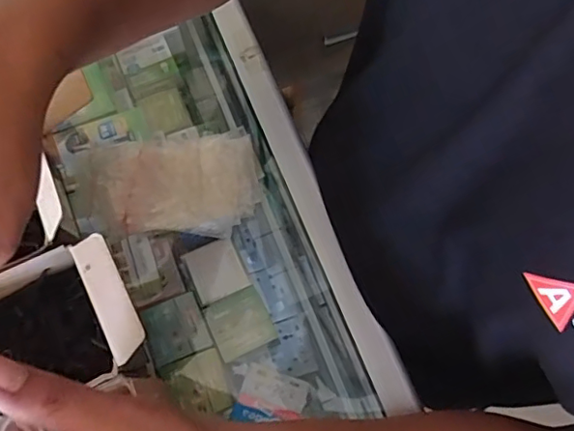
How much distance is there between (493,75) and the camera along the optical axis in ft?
0.800

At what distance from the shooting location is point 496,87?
9.60 inches

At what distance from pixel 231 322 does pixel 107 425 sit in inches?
12.26

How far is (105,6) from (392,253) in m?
0.233

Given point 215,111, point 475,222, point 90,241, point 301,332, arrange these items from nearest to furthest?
point 475,222 → point 90,241 → point 215,111 → point 301,332

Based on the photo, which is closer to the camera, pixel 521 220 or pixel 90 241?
pixel 521 220

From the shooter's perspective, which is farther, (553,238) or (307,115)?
(307,115)

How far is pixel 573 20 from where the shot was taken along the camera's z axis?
20.5cm

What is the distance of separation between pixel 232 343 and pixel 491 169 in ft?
1.193

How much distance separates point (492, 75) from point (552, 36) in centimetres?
3.3

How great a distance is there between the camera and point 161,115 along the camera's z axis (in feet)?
2.086

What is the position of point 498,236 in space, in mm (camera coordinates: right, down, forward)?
(102, 10, 264)

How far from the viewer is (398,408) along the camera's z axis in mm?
423

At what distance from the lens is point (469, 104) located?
26.0 centimetres

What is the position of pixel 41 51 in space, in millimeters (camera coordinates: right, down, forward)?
(-100, -66, 221)

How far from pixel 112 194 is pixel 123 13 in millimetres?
199

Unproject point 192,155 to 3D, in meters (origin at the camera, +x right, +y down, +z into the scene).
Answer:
(-0.078, -0.050, 0.454)

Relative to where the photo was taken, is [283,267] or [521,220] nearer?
[521,220]

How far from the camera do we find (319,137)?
0.501 m

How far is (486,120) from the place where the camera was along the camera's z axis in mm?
253

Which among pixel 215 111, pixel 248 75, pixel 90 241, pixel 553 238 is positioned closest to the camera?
pixel 553 238

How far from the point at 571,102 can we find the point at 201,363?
17.07 inches

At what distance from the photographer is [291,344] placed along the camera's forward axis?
2.829 feet
